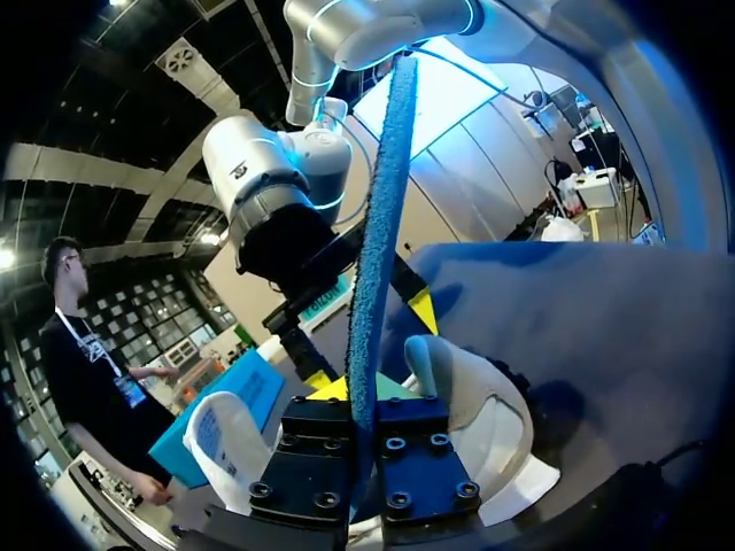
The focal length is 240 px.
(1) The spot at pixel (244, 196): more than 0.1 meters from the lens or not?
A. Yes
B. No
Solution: A
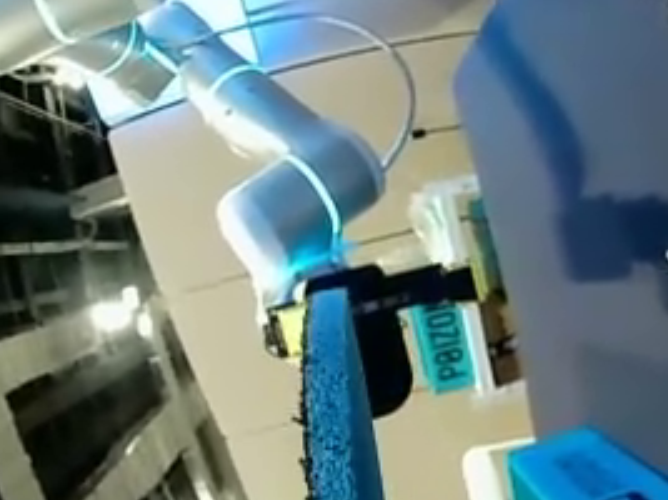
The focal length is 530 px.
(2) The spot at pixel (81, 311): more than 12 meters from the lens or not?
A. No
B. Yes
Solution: A
